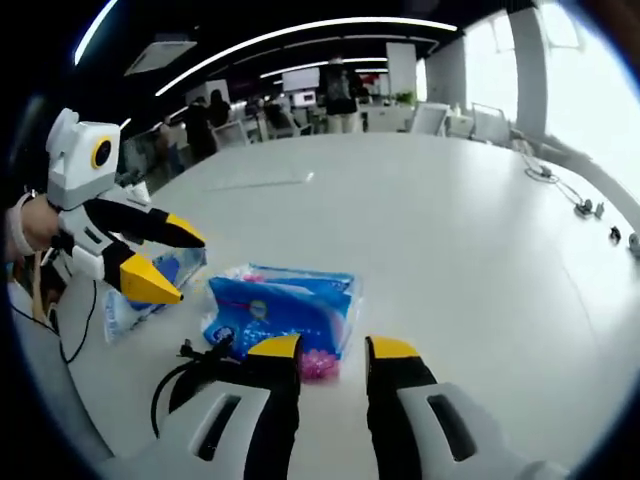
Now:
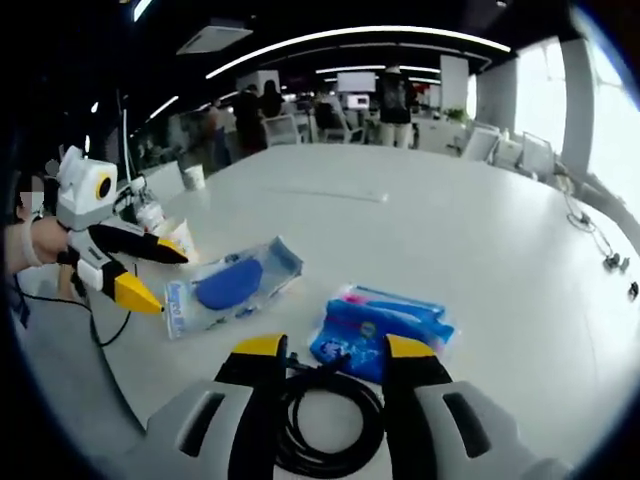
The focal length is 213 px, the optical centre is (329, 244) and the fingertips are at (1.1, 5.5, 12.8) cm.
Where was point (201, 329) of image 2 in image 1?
[127, 329]
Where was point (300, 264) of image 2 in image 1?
[203, 252]
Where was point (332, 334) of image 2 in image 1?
[225, 318]
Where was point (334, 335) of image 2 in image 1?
[227, 319]
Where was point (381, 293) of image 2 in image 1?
[283, 270]
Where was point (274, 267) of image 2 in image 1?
[187, 261]
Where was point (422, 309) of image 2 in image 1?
[325, 281]
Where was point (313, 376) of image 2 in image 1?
[206, 363]
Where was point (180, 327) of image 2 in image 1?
[113, 330]
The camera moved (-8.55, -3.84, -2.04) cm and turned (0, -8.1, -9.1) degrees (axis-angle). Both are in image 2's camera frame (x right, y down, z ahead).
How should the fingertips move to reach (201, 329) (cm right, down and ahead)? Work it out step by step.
Match in image 1: (127, 329)
Lens distortion: too large to triangulate
Depth: about 22.0 cm
Right of the camera: about -16.4 cm
Down from the camera: about 11.0 cm
Offset = (right, down, depth) - fingertips = (-16.4, 11.0, 22.0) - (1.1, 5.5, 12.8) = (-17.5, 5.5, 9.2) cm
Between the fingers? no
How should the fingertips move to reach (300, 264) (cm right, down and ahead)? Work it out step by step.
Match in image 1: (203, 252)
Lens distortion: too large to triangulate
Depth: about 27.0 cm
Right of the camera = (x - centre x) * depth / focal length = (300 - 329) * 27.0 / 213 = -3.7 cm
Down from the camera = (y - centre y) * depth / focal length = (264 - 244) * 27.0 / 213 = 2.5 cm
Offset = (right, down, depth) - fingertips = (-3.7, 2.5, 27.0) - (1.1, 5.5, 12.8) = (-4.8, -3.0, 14.2) cm
Between the fingers? no
